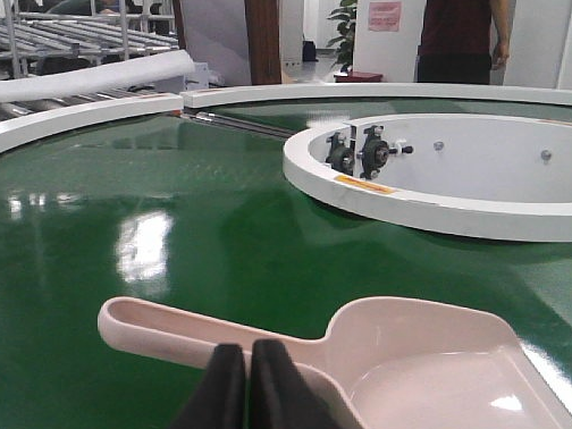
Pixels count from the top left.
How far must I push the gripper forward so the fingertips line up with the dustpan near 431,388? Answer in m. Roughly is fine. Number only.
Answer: 0.21
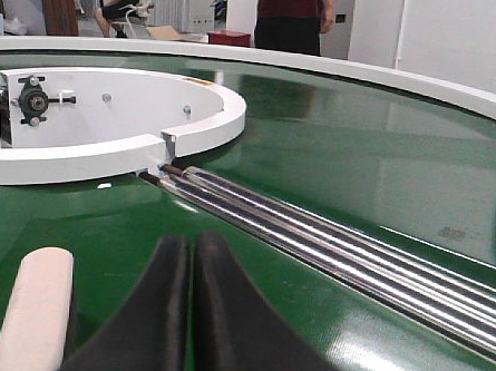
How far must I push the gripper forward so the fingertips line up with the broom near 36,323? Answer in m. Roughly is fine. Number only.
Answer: 0.16
